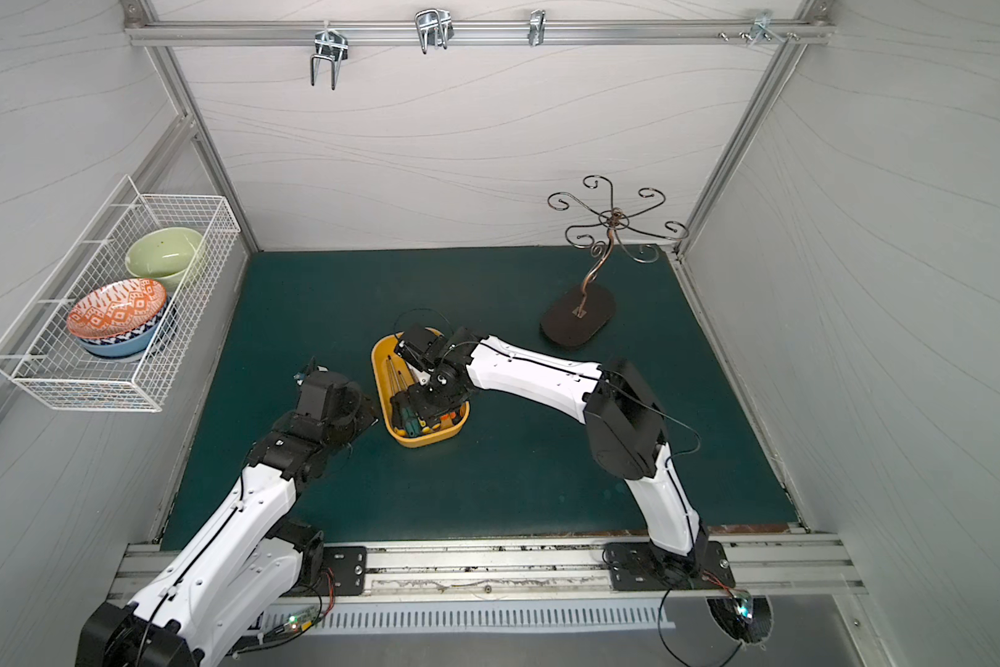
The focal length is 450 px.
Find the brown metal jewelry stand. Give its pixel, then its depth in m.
(582, 314), 1.072 m
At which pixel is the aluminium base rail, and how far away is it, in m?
(423, 575), 0.758 m
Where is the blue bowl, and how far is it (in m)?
(128, 343), 0.583 m
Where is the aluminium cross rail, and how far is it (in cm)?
(137, 33), 78.2 cm
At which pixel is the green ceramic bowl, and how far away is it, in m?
(165, 255), 0.749 m
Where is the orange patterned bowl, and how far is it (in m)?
(111, 310), 0.645 m
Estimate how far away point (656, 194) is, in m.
0.880
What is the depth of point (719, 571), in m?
0.746
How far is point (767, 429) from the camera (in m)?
0.963
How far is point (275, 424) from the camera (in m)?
0.631
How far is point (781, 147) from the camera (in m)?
0.911
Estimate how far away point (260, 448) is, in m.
0.579
